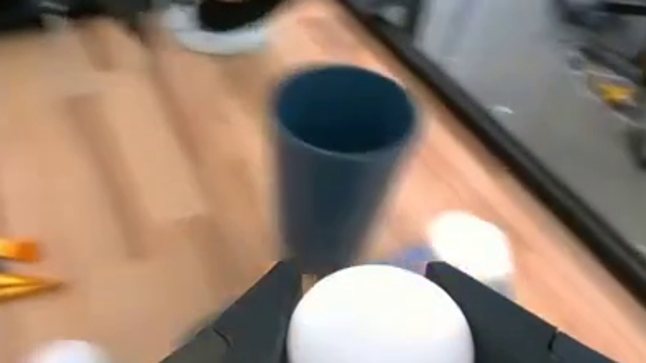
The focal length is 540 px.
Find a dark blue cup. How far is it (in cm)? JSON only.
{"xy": [344, 107], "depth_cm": 32.7}
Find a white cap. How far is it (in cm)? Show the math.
Location: (467, 240)
Endpoints: (430, 222), (513, 267)
Size in pixels = √((513 - 430)² + (267 - 222)²) = 94 px
Real size ≈ 3.1 cm
Distance = focal length × real size / size in pixels = 540 × 3.1 / 94 = 17.8 cm
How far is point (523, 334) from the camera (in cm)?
7.3
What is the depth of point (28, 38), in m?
0.51
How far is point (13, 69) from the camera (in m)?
0.48
